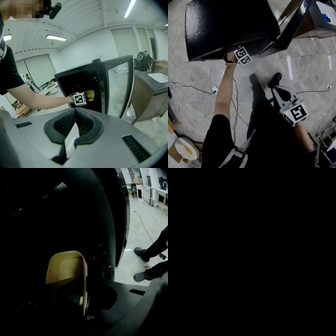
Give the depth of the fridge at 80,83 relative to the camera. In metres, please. Approximately 0.44 meters.
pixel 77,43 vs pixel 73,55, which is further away Pixel 73,55.
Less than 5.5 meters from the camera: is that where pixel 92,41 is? Yes.
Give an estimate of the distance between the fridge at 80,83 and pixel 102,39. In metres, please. Approximately 3.51 meters.
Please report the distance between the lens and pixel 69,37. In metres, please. Approximately 2.42 meters.
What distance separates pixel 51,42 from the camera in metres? Approximately 2.12 meters.
